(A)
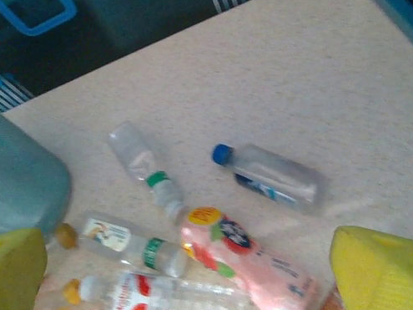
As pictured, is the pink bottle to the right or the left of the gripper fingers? right
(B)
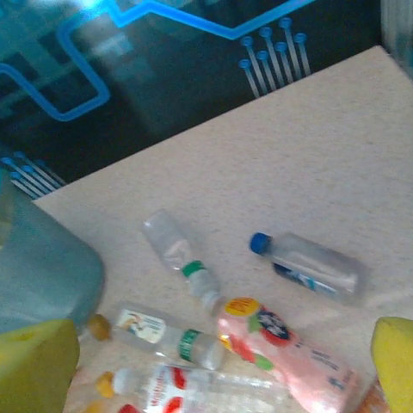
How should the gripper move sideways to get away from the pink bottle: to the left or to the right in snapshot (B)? left
